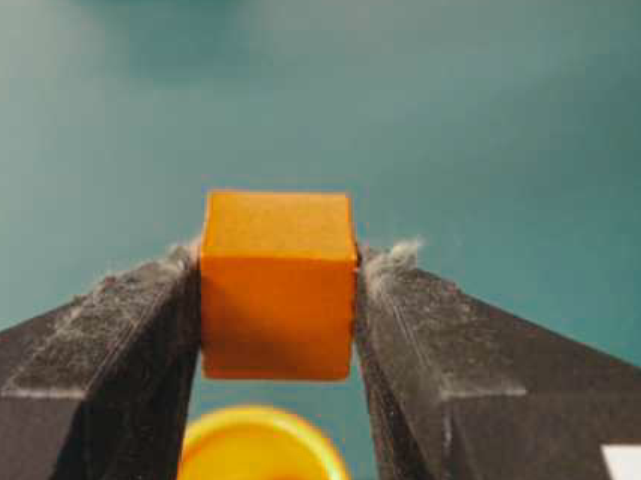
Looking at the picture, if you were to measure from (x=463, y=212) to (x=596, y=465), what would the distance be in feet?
1.075

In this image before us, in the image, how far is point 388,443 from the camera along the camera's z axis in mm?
129

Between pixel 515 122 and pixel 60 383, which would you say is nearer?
pixel 60 383

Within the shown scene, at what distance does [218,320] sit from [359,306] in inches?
0.83

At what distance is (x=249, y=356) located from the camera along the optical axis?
0.488 ft

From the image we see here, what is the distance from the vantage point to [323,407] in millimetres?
363

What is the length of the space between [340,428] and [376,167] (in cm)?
11.5

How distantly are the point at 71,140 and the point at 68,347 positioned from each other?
329 millimetres

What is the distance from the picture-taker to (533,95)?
43.3 centimetres

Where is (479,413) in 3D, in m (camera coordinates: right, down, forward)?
(0.014, 0.015, 0.087)

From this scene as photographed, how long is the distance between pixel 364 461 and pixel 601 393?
0.273 metres

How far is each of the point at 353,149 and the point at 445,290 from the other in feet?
0.966

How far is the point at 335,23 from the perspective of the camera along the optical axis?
0.452m

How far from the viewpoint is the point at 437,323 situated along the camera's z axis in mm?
114

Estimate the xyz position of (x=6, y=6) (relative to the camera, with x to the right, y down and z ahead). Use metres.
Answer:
(-0.148, -0.110, 0.456)

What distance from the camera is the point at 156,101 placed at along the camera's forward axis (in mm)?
430

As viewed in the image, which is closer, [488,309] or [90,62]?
[488,309]

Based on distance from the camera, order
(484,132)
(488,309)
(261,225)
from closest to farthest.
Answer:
1. (488,309)
2. (261,225)
3. (484,132)

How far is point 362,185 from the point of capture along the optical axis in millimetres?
410

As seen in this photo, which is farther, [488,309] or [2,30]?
[2,30]

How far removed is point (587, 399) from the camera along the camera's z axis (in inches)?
3.47

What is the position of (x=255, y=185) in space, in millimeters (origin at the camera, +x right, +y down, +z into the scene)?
(-27, -23, 409)

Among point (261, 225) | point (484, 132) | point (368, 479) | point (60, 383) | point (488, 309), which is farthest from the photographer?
point (484, 132)
